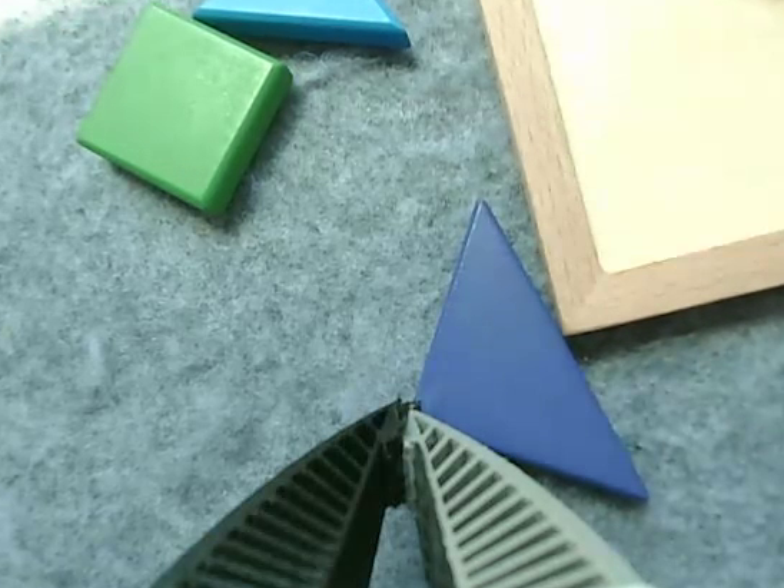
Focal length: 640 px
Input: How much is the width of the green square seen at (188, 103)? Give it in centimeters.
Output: 3.4 cm
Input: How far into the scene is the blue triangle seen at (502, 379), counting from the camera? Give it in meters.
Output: 0.125 m
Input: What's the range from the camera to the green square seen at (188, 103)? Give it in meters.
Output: 0.136 m
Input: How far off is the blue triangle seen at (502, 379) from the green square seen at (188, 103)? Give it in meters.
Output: 0.087 m
